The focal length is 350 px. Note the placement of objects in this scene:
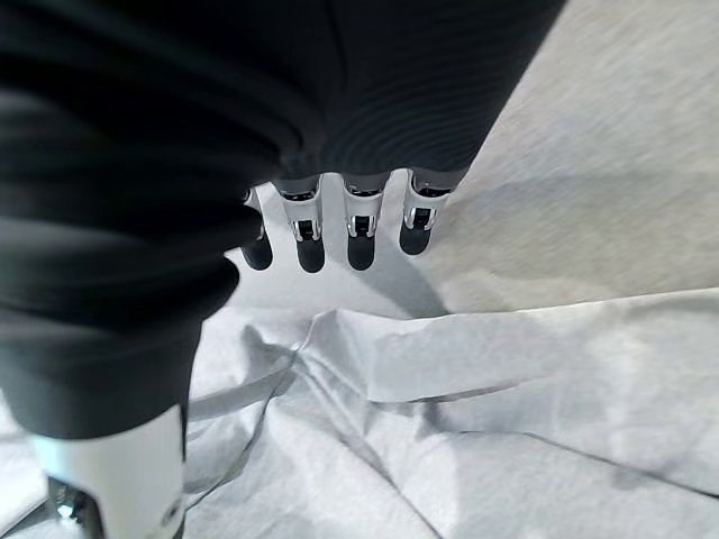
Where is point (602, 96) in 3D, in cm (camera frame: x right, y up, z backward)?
(9.8, 7.2, -13.4)

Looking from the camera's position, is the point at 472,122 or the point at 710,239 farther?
the point at 710,239

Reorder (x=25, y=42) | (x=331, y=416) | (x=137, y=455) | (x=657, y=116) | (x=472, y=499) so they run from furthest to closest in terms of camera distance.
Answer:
(x=331, y=416)
(x=472, y=499)
(x=657, y=116)
(x=137, y=455)
(x=25, y=42)

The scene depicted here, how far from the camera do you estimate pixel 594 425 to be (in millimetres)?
194

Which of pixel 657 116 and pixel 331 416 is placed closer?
pixel 657 116

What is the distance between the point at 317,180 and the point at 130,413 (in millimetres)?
97

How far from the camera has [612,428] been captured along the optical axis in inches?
7.42

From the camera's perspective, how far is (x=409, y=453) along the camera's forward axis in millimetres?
254

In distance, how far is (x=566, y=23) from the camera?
0.419 feet

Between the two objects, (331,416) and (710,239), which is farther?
(331,416)

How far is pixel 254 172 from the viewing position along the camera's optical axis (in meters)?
0.062

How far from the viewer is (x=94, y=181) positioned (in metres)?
0.044

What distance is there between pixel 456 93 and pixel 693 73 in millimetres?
126

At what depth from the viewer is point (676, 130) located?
132mm

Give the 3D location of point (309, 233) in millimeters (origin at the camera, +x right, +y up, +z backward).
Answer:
(-16, 27, -174)

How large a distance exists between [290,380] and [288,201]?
0.189m

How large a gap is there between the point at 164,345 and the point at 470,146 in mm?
81

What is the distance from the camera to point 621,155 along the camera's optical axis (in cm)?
14.2

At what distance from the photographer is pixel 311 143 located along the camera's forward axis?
7.3cm

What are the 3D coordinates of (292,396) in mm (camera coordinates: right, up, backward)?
(-40, -90, -288)

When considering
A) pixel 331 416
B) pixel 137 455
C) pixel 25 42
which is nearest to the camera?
pixel 25 42

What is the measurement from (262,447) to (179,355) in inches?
9.07

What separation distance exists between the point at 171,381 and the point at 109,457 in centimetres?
1.5
